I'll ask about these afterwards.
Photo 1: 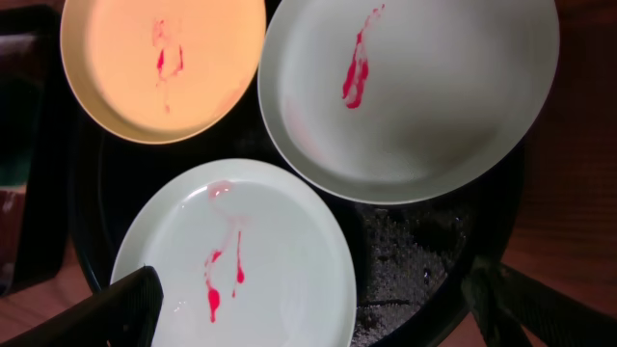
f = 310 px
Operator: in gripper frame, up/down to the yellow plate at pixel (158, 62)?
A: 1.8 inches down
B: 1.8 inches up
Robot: B: 1.8 inches up
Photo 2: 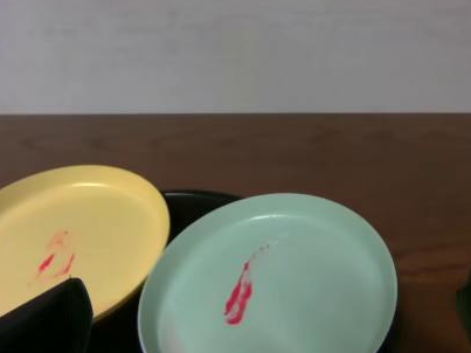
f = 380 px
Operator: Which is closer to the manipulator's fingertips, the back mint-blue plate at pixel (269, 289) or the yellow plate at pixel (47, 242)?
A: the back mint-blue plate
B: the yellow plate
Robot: A: the back mint-blue plate
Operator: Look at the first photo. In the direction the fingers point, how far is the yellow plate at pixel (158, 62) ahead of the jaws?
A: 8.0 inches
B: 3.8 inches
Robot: A: 8.0 inches
